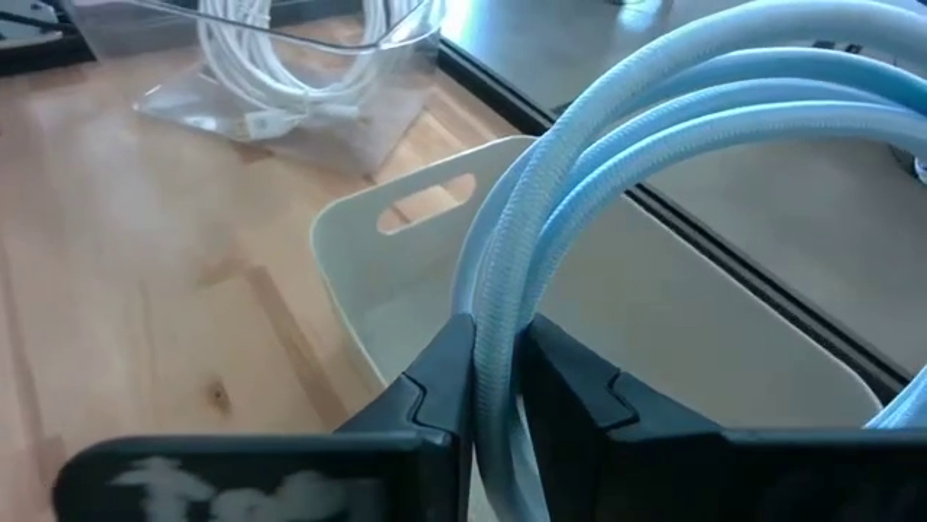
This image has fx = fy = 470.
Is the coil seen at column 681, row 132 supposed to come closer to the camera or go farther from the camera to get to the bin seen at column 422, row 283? farther
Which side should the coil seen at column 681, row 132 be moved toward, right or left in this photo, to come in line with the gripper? left
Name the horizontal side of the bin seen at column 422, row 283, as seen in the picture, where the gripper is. right
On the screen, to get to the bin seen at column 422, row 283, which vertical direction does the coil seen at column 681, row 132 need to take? down
